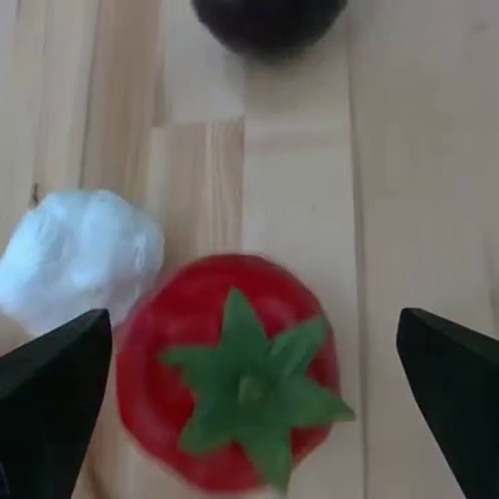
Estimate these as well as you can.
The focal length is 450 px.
Query: If a finger tracing straight across the picture must touch the white garlic before the red tomato near [230, 373], does it start from the right or left?
Result: left
Query: With x increasing toward the image's left edge, which of the white garlic or the red tomato near [230, 373] has the larger x?
Result: the white garlic
